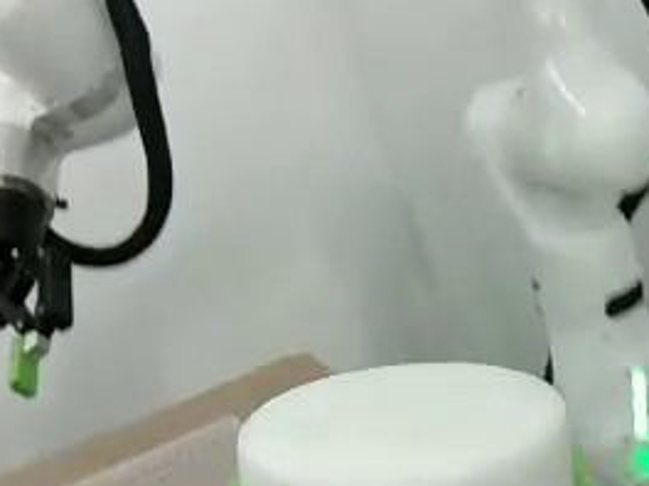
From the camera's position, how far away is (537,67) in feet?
2.651

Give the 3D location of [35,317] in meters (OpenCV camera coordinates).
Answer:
(-0.195, 0.050, 0.579)

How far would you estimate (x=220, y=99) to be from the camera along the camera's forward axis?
156.2 cm

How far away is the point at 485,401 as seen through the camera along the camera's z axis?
13.2 cm

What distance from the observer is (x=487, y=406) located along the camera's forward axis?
130 millimetres

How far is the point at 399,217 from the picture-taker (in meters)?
1.753

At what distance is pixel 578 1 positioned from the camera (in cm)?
78.5

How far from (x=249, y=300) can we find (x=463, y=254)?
462mm

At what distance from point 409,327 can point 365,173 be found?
1.105 ft

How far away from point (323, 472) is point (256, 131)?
1.507 metres

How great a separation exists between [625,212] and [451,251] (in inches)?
34.79

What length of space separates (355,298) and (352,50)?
0.480 m

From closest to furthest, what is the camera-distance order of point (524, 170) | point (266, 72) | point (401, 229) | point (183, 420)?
point (524, 170) → point (183, 420) → point (266, 72) → point (401, 229)

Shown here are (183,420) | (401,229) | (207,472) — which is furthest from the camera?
(401,229)

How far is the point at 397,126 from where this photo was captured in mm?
1715

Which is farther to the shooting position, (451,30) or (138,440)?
(451,30)

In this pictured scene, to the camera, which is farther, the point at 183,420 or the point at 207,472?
the point at 183,420

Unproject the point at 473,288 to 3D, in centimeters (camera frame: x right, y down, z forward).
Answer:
(30.8, 9.4, 183.3)

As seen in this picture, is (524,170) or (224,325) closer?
(524,170)

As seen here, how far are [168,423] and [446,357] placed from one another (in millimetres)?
970

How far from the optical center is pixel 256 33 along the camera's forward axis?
157.4cm

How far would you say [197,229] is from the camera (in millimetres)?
1571

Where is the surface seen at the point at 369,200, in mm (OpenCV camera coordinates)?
(87, -83, 1719)
